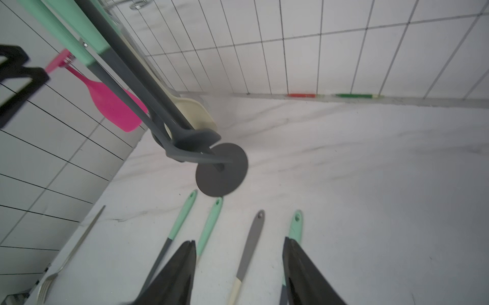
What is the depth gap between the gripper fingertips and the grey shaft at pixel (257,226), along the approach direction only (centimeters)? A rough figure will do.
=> 17
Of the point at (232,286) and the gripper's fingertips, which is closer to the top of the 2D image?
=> the gripper's fingertips
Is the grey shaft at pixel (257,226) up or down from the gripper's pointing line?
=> down
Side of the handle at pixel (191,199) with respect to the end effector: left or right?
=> left
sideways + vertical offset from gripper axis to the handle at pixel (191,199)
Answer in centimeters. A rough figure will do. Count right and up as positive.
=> -11, -19
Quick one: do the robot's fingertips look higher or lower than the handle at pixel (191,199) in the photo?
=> lower
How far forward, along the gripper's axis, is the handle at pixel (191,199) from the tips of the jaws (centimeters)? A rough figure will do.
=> 25
